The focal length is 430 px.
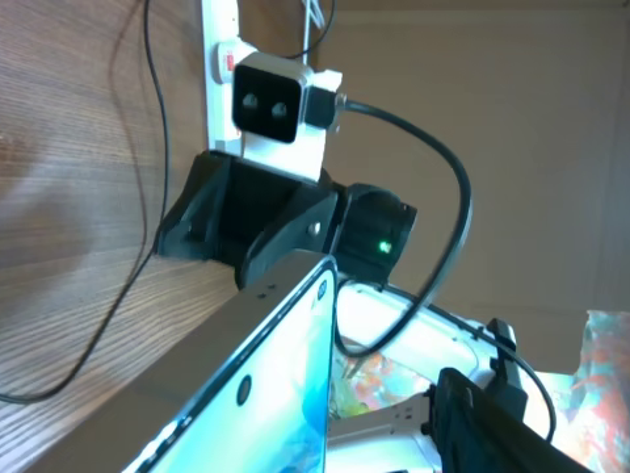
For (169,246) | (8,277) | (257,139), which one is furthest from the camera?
(8,277)

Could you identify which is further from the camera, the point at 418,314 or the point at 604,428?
the point at 604,428

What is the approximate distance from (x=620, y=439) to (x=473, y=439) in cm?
307.5

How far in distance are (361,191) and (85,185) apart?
233 millimetres

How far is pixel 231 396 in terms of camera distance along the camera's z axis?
7.7 centimetres

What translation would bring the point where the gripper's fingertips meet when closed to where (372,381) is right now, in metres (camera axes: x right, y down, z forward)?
(0.328, 0.801, 2.342)

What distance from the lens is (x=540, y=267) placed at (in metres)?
0.92

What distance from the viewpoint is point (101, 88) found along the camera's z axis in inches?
14.62

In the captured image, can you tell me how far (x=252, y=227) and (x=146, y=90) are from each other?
9.73 inches

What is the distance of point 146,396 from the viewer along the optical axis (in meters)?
0.07

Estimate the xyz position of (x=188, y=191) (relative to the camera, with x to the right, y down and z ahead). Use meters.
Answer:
(-0.068, -0.024, 0.230)

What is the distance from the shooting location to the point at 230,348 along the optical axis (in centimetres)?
7.8

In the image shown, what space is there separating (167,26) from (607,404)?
2.89 meters

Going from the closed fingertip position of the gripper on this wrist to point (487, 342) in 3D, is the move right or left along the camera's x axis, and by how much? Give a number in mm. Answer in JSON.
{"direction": "right", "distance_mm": 148}

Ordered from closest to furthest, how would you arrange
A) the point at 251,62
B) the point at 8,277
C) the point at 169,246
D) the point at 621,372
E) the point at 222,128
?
the point at 169,246, the point at 251,62, the point at 8,277, the point at 222,128, the point at 621,372

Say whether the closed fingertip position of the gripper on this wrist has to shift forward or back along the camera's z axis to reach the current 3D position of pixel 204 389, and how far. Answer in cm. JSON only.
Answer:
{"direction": "back", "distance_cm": 2.7}

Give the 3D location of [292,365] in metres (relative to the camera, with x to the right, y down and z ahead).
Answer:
(-0.006, 0.032, 0.105)

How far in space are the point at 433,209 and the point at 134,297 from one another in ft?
2.24

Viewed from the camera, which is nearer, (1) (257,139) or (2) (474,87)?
(1) (257,139)

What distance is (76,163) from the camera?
354mm

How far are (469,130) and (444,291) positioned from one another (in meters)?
0.36

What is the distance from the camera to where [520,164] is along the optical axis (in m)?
0.89

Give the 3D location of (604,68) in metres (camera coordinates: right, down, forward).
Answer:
(0.574, -0.332, 0.819)

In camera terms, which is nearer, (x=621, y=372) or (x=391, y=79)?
(x=391, y=79)

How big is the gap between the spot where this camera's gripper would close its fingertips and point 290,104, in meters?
0.18

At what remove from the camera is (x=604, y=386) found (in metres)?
2.35

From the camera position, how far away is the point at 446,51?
34.62 inches
